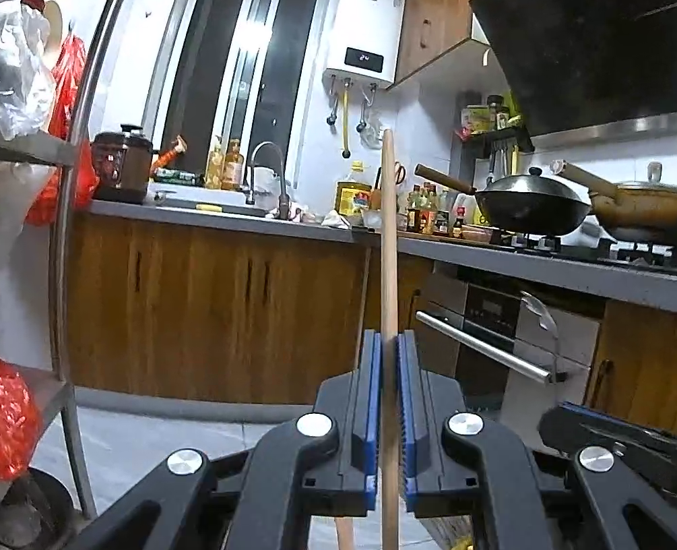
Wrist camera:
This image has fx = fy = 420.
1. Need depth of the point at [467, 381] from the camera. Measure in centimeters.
~88.4 centimeters
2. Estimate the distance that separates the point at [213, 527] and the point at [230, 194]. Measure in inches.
~76.5 inches
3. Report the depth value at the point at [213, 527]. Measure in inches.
~2.8 inches
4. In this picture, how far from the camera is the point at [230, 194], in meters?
~1.902 meters
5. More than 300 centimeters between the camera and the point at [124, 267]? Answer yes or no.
no
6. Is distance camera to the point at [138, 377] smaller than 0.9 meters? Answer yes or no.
no
